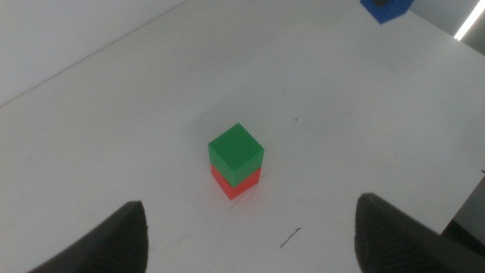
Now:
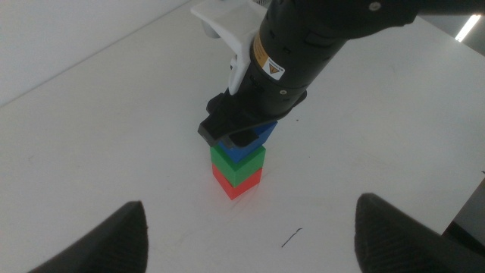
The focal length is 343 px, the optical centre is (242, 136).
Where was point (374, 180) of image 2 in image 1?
[373, 179]
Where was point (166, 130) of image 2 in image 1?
[164, 131]
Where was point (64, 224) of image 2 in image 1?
[62, 225]
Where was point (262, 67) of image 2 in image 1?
moved
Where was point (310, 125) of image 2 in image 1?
[309, 125]
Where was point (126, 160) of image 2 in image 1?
[124, 160]
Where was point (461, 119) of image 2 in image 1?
[460, 118]
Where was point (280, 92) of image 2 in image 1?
moved
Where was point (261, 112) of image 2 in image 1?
moved
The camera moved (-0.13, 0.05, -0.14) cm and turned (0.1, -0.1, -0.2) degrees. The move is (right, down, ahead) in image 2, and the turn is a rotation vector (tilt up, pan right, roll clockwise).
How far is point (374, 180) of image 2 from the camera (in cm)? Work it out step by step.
In image 1: (373, 179)
Lens distortion: small
With the camera's turn undone = (373, 179) rotated by (-0.1, 0.1, 0.2) degrees = (374, 180)
Disparity in x = 374 − 374 = 0 px, too small to triangulate
Depth ≈ 51.1 cm
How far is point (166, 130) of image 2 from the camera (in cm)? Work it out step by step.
In image 1: (164, 131)
Lens distortion: small
With the camera's turn undone = (164, 131) rotated by (-0.1, 0.1, 0.2) degrees = (165, 131)
Disparity in x = 165 − 166 = -1 px, too small to triangulate
Depth ≈ 56.8 cm
